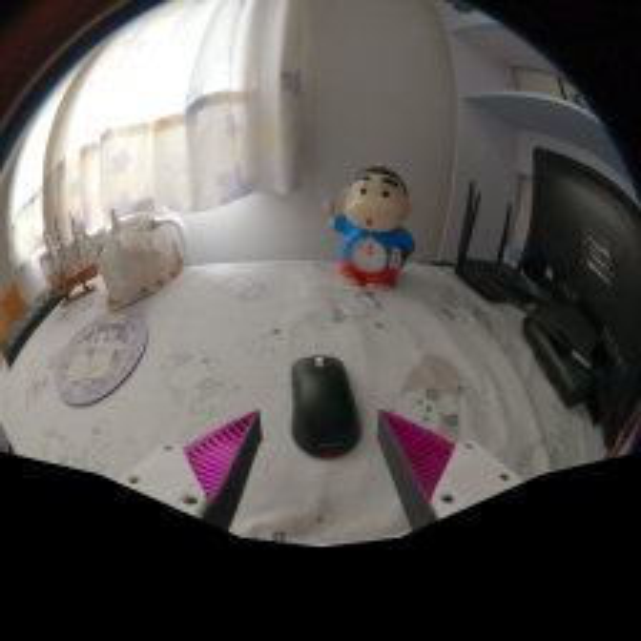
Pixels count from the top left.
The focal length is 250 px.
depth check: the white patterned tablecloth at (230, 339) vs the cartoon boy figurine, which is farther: The cartoon boy figurine
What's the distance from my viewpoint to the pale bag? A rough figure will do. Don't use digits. Fifteen inches
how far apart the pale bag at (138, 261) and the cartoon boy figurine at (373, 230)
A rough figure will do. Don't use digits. Seventeen inches
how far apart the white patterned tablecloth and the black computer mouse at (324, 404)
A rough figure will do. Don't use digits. Seven inches
